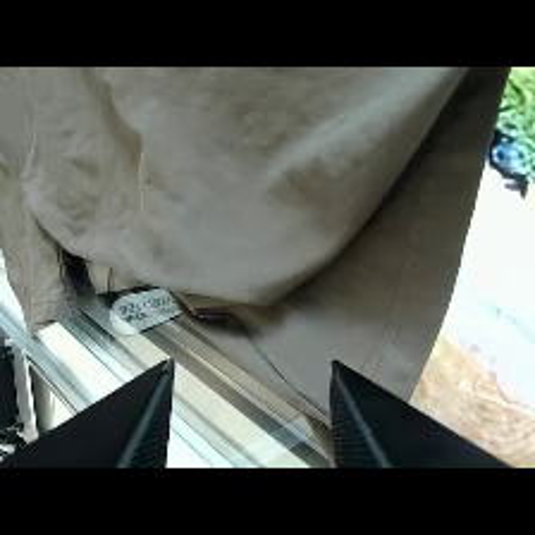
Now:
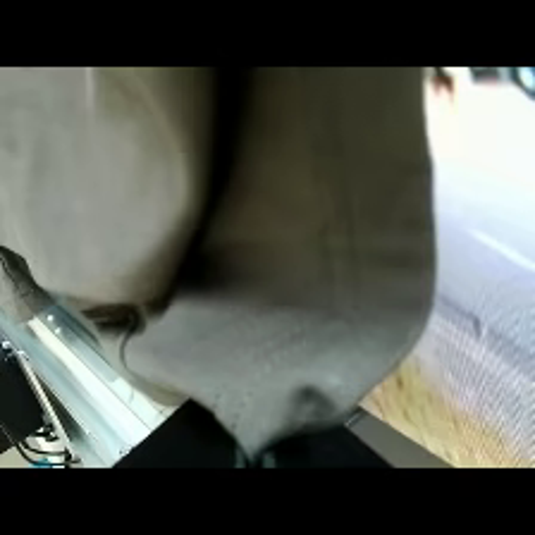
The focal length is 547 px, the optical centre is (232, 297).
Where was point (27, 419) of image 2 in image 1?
[1, 416]
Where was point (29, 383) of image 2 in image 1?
[15, 382]
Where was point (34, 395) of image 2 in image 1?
[14, 395]
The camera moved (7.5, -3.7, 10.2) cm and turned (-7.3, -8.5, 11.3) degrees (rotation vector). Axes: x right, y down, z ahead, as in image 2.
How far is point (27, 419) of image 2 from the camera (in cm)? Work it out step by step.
Same point in image 1: (1, 416)
Lens distortion: small
Without the rotation = (1, 416) rotated by (7.3, 8.5, -11.3) degrees = (114, 373)
Parallax in x = 114 - 27 = 87 px
Pixels from centre = 114 - 232 = -118 px
Depth = (focal length * move right - pixels from centre * move ahead) / parallax = (547 * 7.5 - (-118) * 10.2) / 87 = (4102.5 - (-1203.6)) / 87 = 5306.1 / 87 = 61.0 cm
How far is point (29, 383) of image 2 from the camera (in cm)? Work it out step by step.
Same point in image 1: (15, 382)
Lens distortion: small
Without the rotation = (15, 382) rotated by (7.3, 8.5, -11.3) degrees = (119, 340)
Parallax in x = 119 - 29 = 90 px
Pixels from centre = 119 - 232 = -113 px
Depth = (focal length * move right - pixels from centre * move ahead) / parallax = (547 * 7.5 - (-113) * 10.2) / 90 = (4102.5 - (-1152.6)) / 90 = 5255.1 / 90 = 58.4 cm
